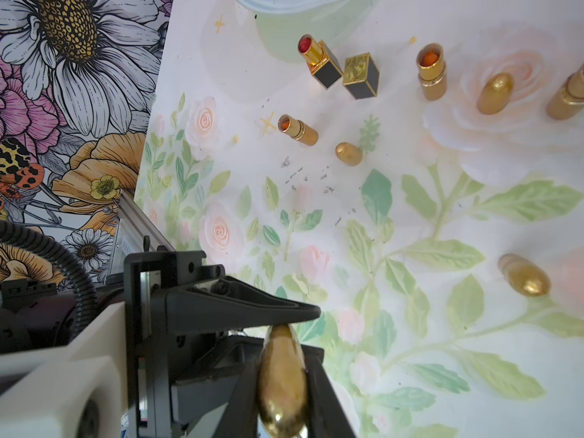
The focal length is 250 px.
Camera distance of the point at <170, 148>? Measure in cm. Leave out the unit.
46.9
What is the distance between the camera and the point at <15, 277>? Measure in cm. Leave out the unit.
50.2
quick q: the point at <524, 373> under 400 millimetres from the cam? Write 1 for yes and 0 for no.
1
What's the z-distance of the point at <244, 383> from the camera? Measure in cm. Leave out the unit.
7.5
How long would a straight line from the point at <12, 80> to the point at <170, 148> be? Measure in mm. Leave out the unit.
245
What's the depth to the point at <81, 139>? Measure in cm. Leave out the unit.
48.5
